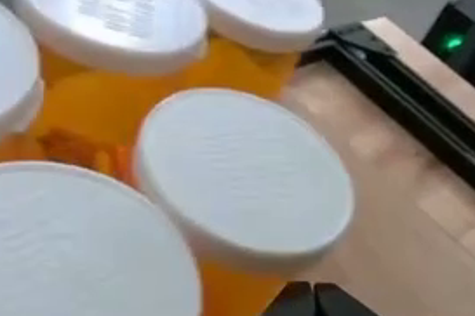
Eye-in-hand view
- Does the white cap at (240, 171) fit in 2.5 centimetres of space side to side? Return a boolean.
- False
